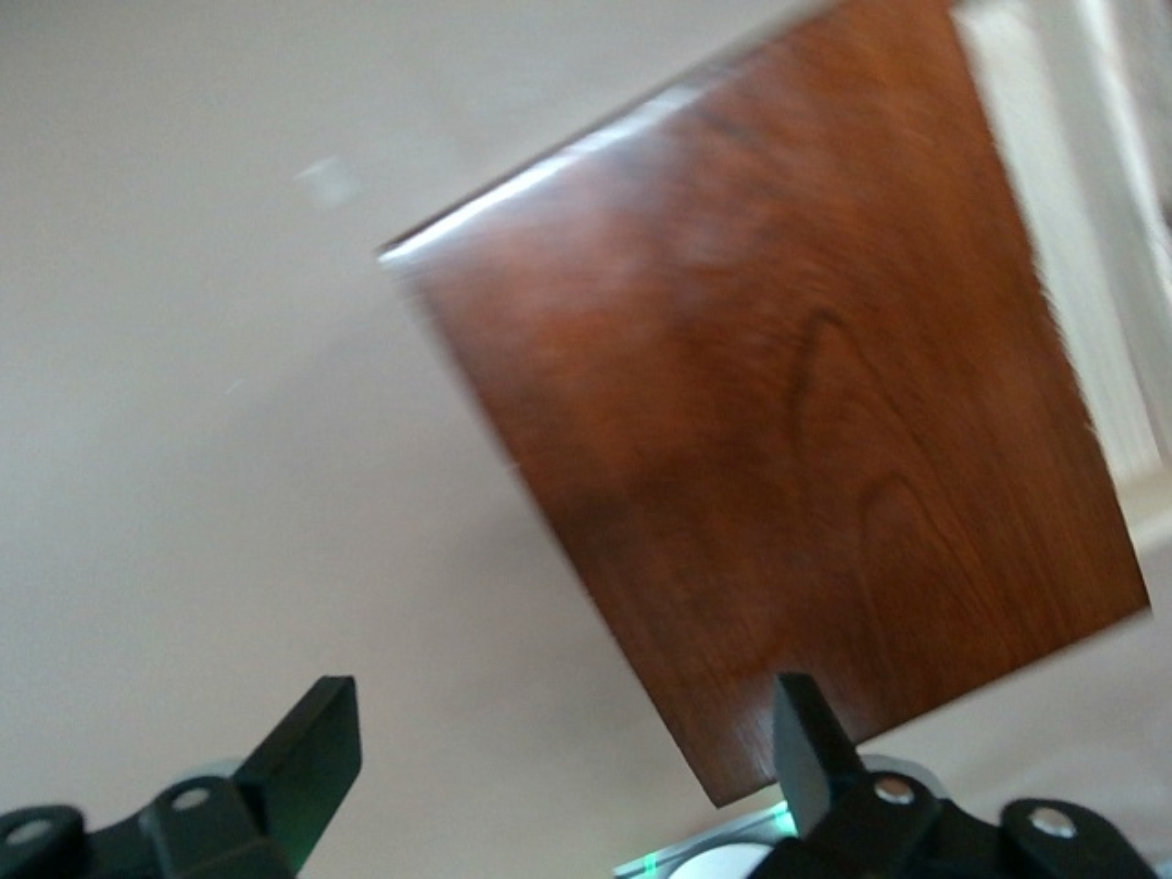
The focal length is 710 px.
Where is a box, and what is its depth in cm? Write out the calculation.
Pixel: (790, 423)
Endpoints: (547, 526), (1039, 280)
Span in pixels = sqrt((1039 - 547)^2 + (526 - 280)^2) = 550 px
True span: about 25.2 cm
Distance from the camera = focal length * true span / span in pixels = 710 * 25.2 / 550 = 32.5 cm
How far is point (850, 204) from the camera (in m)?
0.307
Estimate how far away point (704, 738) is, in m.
0.381
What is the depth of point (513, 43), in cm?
47.4
